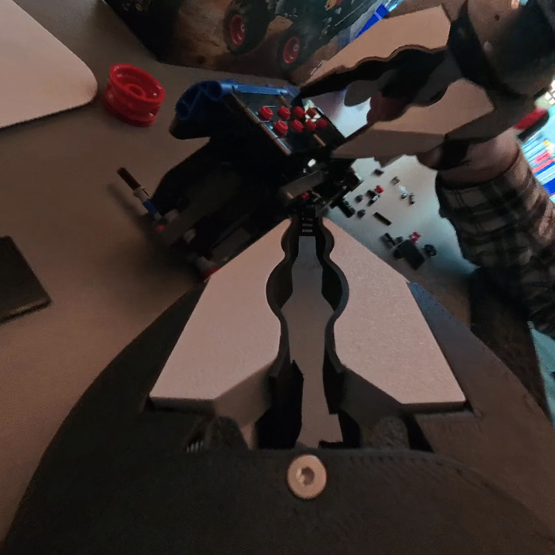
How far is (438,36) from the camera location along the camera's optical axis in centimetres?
16.5

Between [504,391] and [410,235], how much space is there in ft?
1.050

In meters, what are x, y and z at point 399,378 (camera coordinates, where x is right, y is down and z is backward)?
(0.026, 0.021, -0.068)

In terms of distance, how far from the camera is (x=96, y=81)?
20.0 centimetres

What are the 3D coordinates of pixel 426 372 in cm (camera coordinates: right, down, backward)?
(3.3, 2.0, -6.8)

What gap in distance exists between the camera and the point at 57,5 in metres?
0.217

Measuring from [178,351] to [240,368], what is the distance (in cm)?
1.6

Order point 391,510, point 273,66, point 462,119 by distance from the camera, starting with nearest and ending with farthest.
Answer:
1. point 391,510
2. point 462,119
3. point 273,66

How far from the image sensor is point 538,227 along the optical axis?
0.305 m

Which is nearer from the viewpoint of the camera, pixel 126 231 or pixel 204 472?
pixel 204 472

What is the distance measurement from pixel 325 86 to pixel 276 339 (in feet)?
0.477

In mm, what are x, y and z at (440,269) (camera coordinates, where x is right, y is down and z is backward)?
(194, -10, -360)

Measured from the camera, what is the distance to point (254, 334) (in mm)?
80

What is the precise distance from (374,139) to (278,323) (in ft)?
0.410

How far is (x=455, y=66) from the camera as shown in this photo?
7.15 inches

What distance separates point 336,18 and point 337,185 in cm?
27.0

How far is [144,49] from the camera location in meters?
0.247

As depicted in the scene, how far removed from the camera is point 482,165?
0.832ft

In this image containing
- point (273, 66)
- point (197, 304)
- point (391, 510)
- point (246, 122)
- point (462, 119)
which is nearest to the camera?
point (391, 510)

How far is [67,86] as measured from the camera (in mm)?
186

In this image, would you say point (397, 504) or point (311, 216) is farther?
point (311, 216)

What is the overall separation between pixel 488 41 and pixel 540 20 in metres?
0.044
